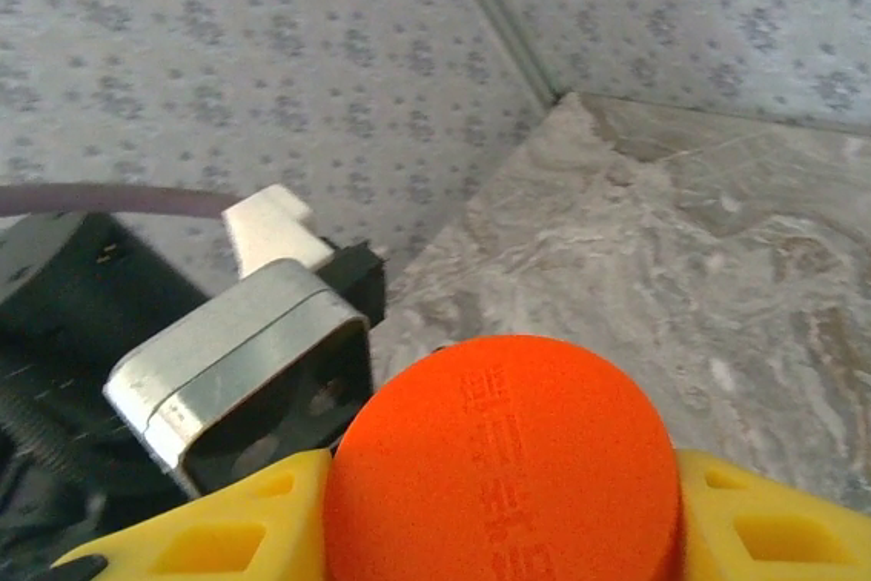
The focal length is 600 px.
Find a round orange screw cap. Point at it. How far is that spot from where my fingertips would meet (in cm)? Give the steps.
Where the fingertips would meet: pixel (500, 489), depth ≈ 9.3 cm
Round orange screw cap: pixel (503, 488), depth ≈ 8.0 cm
Forward = object depth − fingertip depth = 8.0 − 9.3 = -1.3 cm
Right of the fingertips ≈ 0.0 cm
Down from the fingertips ≈ -0.5 cm
Straight-line distance = √(forward² + right² + down²) = √((-1.3)² + 0.0² + (-0.5)²) = 1.4 cm
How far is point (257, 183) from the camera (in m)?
0.714
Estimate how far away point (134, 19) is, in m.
0.600
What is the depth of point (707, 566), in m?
0.069
